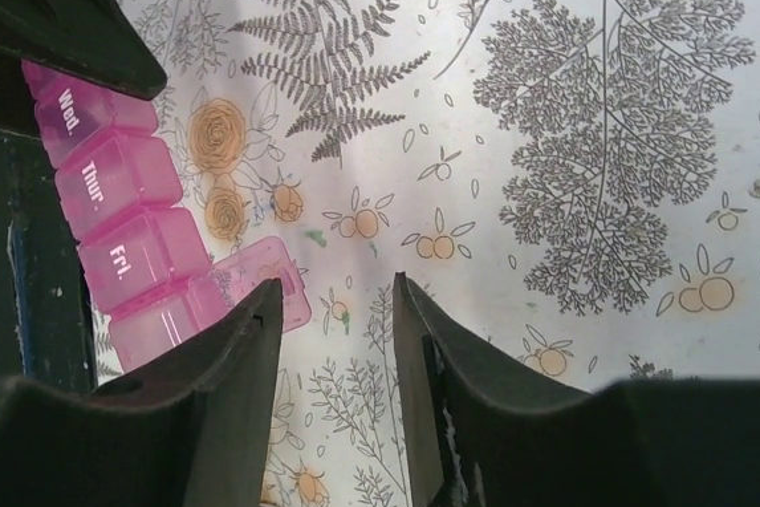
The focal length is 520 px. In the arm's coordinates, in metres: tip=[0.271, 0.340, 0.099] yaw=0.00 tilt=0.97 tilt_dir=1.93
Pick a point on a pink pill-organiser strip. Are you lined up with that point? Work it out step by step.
Pink pill-organiser strip: pixel (151, 275)
Going straight down, the gripper lands at: (427, 269)
Error right in the picture ≈ -0.060 m
Error up in the picture ≈ 0.003 m
Picture right, in the arm's axes = (cos(yaw), sin(yaw)) = (cos(0.00), sin(0.00)) = (1.000, 0.000)
Picture up, in the arm's axes = (-sin(yaw), cos(yaw)) = (0.000, 1.000)
Move = error right · picture right + error up · picture up = -0.060 · (1.000, 0.000) + 0.003 · (0.000, 1.000) = (-0.060, 0.003) m
Goal = tip + move = (0.271, 0.340) + (-0.060, 0.003) = (0.211, 0.343) m
Distance to move = √((-0.060)² + 0.003²) = 0.060 m
Lined up (within 0.02 m)? 0.060 ≥ 0.02, so no
